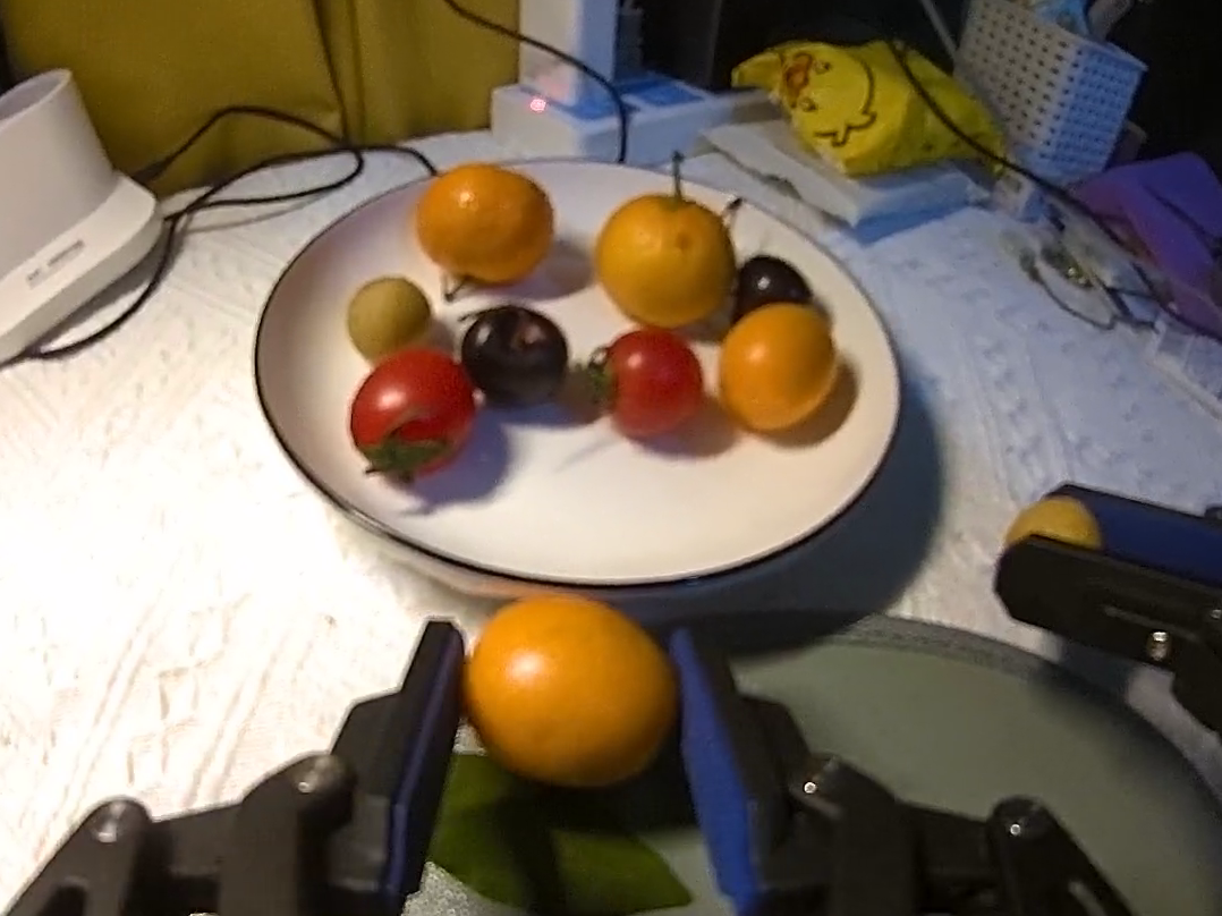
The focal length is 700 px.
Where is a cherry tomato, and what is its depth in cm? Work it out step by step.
Position in the image: (414, 407)
Opposite edges: (353, 442), (471, 383)
Size in pixels = sqrt((471 - 353)^2 + (442 - 383)^2) = 132 px
Actual size ≈ 3.1 cm
Distance from the camera = focal length * actual size / size in pixels = 700 * 3.1 / 132 = 16.4 cm
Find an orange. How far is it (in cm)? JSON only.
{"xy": [566, 688], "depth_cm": 10.7}
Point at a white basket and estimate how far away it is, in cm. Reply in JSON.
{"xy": [1057, 90], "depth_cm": 27.9}
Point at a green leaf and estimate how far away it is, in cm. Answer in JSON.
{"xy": [527, 847], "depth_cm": 11.7}
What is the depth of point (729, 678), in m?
0.103
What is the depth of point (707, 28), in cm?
28.6
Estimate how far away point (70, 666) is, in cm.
13.2
